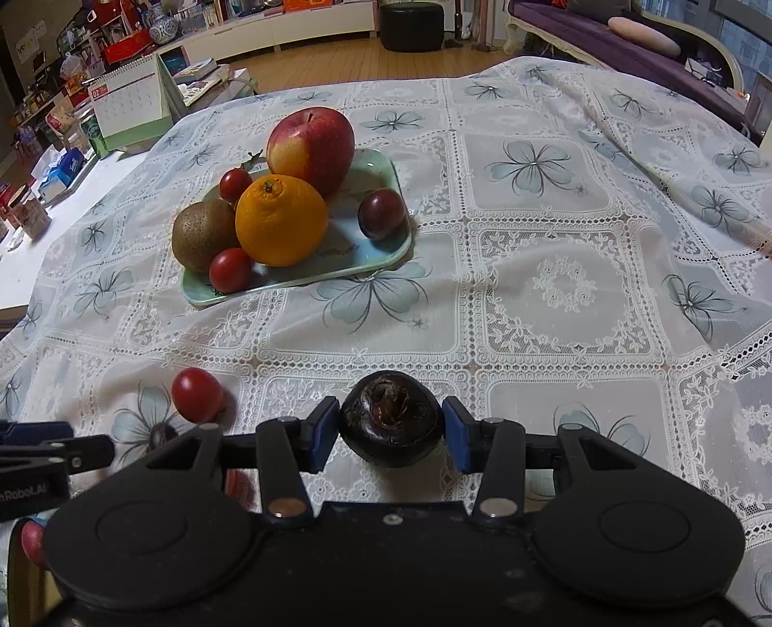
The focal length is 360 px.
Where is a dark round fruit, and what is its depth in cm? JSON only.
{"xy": [391, 425], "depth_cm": 12.7}
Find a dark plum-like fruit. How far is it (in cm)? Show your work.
Pixel: (381, 206)
Opposite edges: (360, 227), (402, 198)
Span in pixels = √((402 − 360)² + (227 − 198)²) = 51 px
Physical span ≈ 3.8 cm
Distance = focal length × physical span / span in pixels = 360 × 3.8 / 51 = 26.8 cm
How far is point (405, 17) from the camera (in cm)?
153.5
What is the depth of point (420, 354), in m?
0.211
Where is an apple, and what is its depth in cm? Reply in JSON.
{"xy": [311, 145], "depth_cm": 24.7}
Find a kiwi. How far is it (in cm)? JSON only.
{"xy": [203, 234], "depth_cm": 24.3}
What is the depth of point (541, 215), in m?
0.259
